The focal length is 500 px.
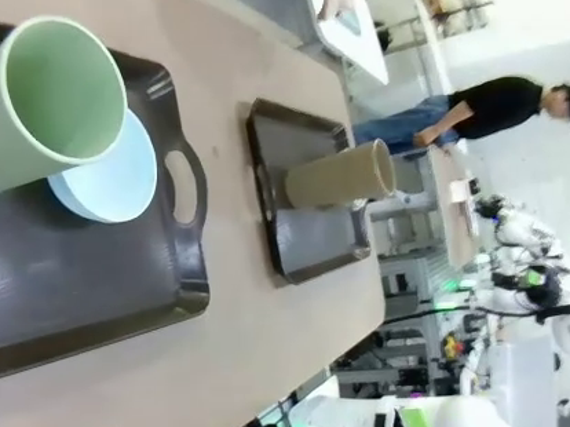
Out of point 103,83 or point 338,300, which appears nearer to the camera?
point 103,83

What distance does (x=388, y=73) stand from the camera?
411.2cm

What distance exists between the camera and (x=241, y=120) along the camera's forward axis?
0.727 metres

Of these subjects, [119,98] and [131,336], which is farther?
[131,336]

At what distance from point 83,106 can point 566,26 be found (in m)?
4.025

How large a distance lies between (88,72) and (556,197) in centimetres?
472.5

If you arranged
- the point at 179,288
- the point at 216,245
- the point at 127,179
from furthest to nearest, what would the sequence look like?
the point at 216,245, the point at 179,288, the point at 127,179

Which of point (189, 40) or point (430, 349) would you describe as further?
point (430, 349)

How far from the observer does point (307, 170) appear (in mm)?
765

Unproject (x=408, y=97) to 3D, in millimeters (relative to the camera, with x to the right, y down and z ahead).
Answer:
(1029, -966, 4008)

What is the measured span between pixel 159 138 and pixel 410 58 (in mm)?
3861

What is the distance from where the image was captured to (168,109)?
550 mm

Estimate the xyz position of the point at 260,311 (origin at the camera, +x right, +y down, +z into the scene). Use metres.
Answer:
(-0.032, 0.134, 0.675)

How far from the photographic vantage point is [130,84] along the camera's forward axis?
523mm

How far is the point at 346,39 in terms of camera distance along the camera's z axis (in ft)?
4.568

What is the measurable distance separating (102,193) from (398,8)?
4.292 m

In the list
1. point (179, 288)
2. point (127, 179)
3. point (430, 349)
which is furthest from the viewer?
point (430, 349)

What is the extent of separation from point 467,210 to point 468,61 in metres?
1.472

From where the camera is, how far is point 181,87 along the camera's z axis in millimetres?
613

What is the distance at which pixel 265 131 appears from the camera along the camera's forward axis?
30.52 inches

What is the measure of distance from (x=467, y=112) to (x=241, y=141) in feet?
6.970

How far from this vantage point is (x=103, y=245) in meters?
0.449

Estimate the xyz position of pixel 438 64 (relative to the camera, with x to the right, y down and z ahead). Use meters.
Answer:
(1.100, -1.062, 3.352)
